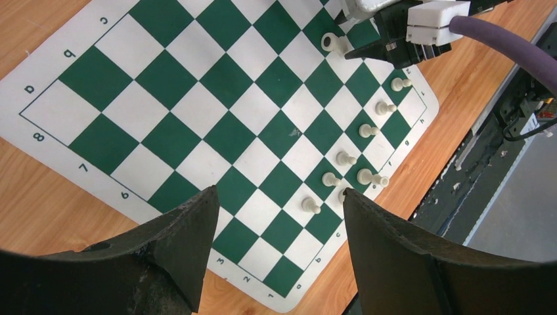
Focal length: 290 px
Depth-wise, along the approach, the board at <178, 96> lies in front of the fingers by 12 centimetres.
For the fingertips to be even with the white pawn at <368, 130>, the arm must advance 15 centimetres.
To reach the white pawn at <368, 130>, the hand has to go right.
The forward distance from the fingertips along the gripper's axis to the cream-white pawn at <310, 207> is 7 centimetres.
